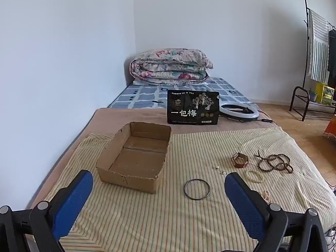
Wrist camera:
<question>What would you say the width of the black printed packet at (193, 107) is? (in mm)</question>
<answer>I'd estimate 149 mm.</answer>
<question>Please tell me whether the folded quilt at (169, 66) or the red-strapped watch at (239, 160) is farther from the camera.</question>
<answer>Looks like the folded quilt.</answer>
<question>How long would the black printed packet at (193, 107) be if I held it up to a ruler? (in mm)</question>
<answer>Estimated 237 mm.</answer>
<question>Give me the depth of the black printed packet at (193, 107). (in mm)</question>
<answer>685 mm.</answer>
